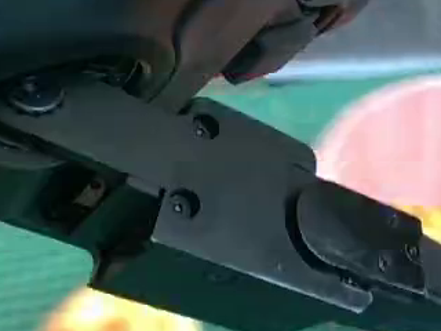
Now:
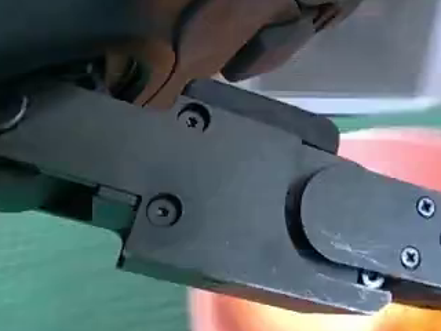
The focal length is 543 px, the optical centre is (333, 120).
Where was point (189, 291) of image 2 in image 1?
hidden
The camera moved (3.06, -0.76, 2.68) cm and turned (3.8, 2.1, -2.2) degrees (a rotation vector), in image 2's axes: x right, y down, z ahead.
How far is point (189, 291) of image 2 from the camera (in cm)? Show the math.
In image 1: hidden, so can't triangulate
Depth ≈ 32.9 cm
